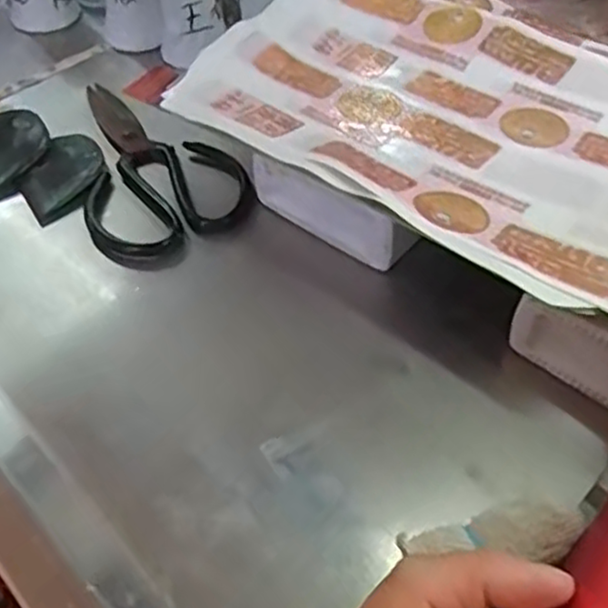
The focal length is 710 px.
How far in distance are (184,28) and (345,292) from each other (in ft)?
0.886

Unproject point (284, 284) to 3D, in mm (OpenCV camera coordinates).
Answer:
(-11, -14, 433)

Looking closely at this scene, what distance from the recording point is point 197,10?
53.1 centimetres

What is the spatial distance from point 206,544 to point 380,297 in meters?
0.164

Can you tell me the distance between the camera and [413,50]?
476mm

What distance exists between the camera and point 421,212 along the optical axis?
36.3cm

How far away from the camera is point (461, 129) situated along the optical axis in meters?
0.428

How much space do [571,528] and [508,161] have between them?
23.3 cm

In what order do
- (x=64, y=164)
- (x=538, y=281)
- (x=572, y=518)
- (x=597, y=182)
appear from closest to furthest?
(x=572, y=518) < (x=538, y=281) < (x=597, y=182) < (x=64, y=164)

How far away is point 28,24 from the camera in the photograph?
60.5 centimetres

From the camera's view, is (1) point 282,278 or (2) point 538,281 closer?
(2) point 538,281

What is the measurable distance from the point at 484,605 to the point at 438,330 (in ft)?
0.669

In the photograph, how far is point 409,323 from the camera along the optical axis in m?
0.404

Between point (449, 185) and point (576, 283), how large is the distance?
0.302 ft

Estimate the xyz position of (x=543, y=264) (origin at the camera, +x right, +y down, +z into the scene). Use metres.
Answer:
(0.116, -0.020, 0.343)

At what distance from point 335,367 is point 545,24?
0.290 metres

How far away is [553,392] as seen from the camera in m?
0.380

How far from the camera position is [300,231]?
1.468 ft

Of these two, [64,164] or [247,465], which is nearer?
[247,465]

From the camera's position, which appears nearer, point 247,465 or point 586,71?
point 247,465

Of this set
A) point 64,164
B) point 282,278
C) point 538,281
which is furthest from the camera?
point 64,164

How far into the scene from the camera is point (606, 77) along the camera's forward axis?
441 mm

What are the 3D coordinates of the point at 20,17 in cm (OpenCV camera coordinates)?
(-24.8, -25.1, 60.0)
